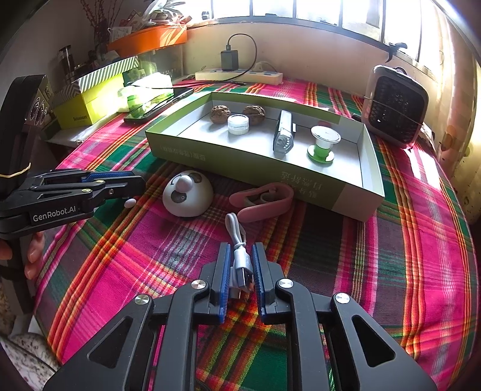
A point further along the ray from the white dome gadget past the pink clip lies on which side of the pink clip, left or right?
Right

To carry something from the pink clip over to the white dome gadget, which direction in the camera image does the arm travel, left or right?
Left

